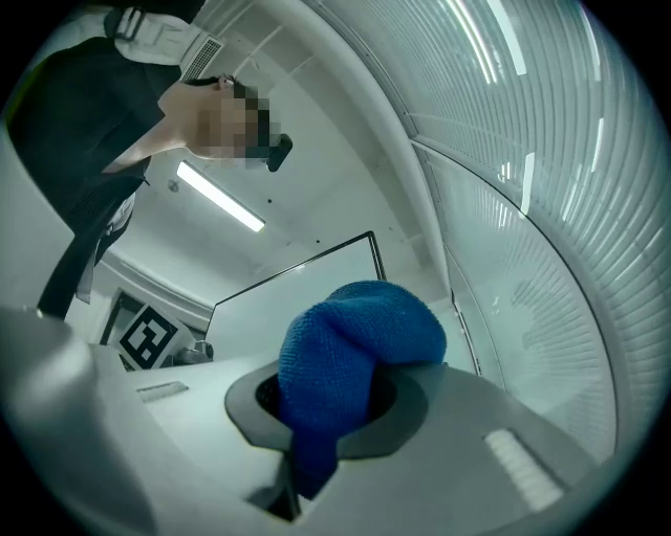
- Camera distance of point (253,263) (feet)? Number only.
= 9.0
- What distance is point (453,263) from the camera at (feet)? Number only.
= 4.4
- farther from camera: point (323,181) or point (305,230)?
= point (305,230)
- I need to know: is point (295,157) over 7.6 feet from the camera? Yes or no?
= no
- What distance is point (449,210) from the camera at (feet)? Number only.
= 2.9
